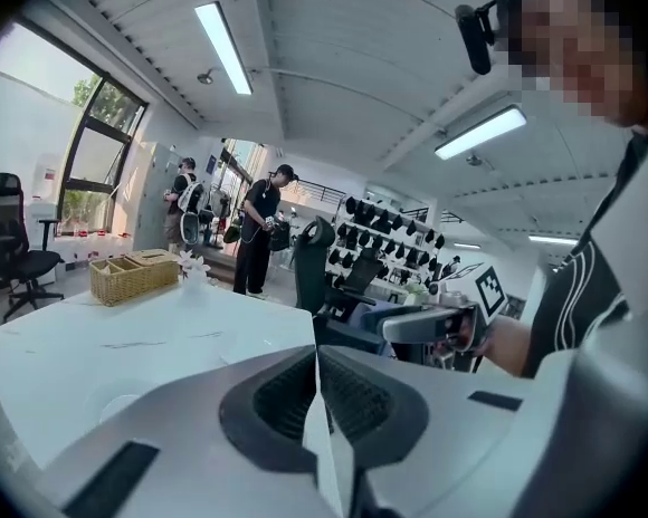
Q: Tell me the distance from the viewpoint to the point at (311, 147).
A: The point at (311, 147) appears at a camera distance of 2.88 metres.
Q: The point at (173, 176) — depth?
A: The distance from the camera to the point at (173, 176) is 2.05 metres.
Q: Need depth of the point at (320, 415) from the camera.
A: The point at (320, 415) has a depth from the camera of 0.24 metres.
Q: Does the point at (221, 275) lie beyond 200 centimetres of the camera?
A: Yes.
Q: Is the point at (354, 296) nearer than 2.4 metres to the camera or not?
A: Yes.
